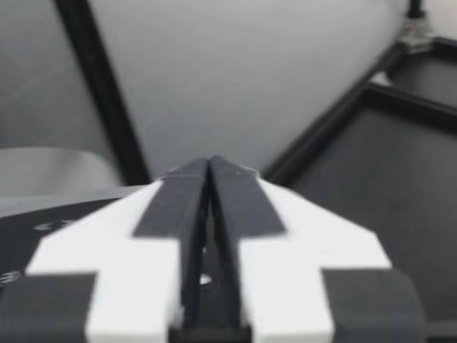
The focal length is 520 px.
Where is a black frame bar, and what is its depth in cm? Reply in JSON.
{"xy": [90, 68], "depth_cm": 40.1}
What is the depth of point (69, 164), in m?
0.309
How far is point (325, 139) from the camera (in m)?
0.711
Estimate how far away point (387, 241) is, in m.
0.571
